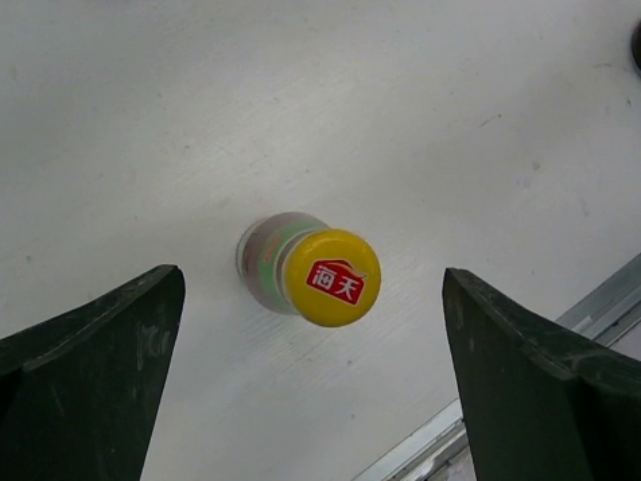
range the white table seen at 447,53 to the point at 244,426 = 30.1 cm
greater camera distance (the point at 107,387, the point at 244,426) = the point at 244,426
the white table seen at 447,53 depth value = 38.5 cm
